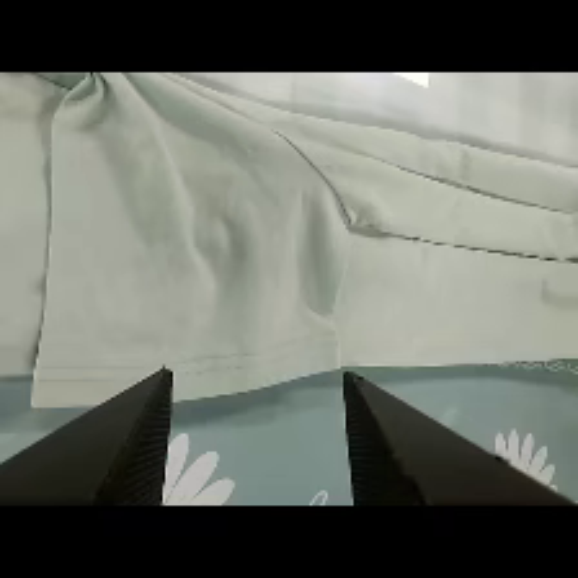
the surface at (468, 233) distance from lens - 473 mm
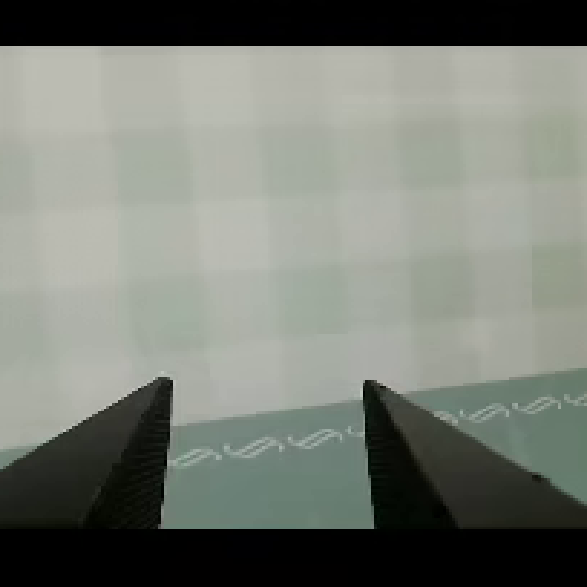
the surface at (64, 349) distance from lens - 342 mm
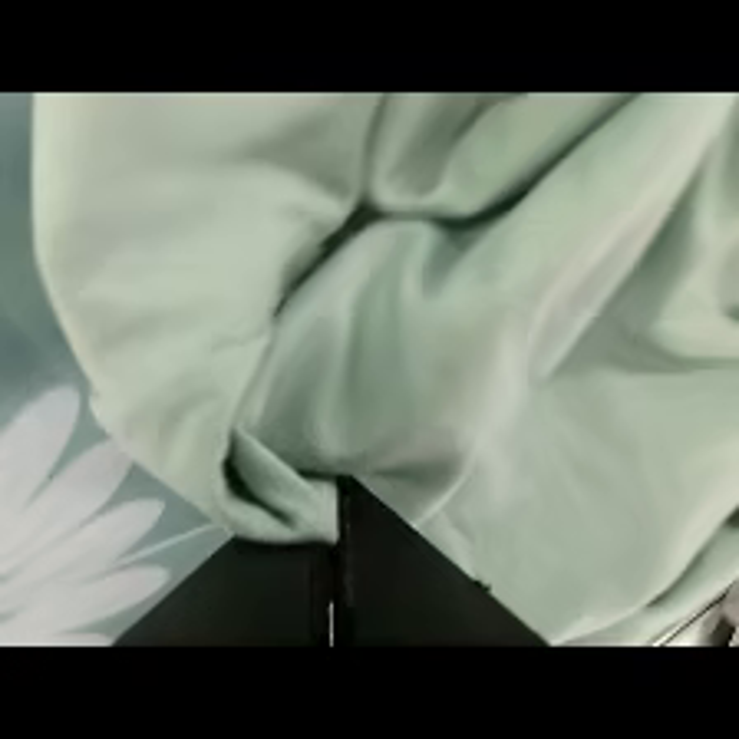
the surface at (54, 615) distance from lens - 191 mm
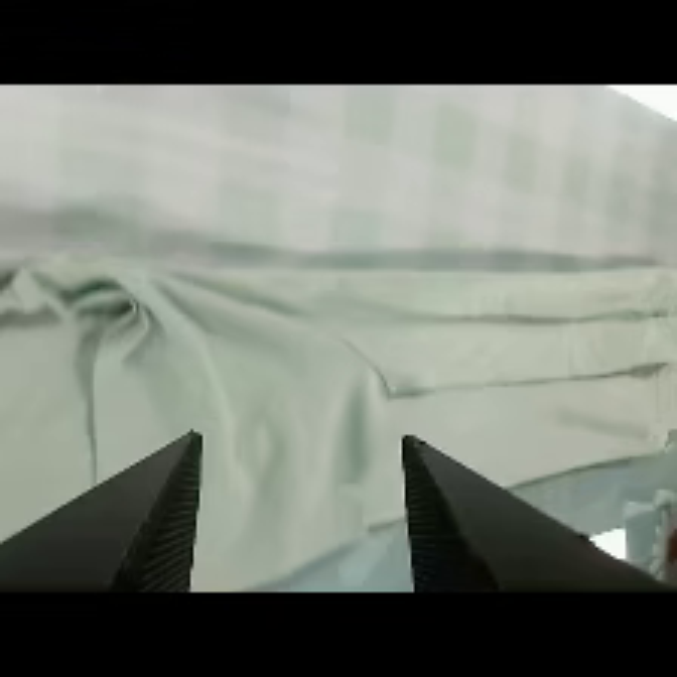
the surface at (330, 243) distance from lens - 407 mm
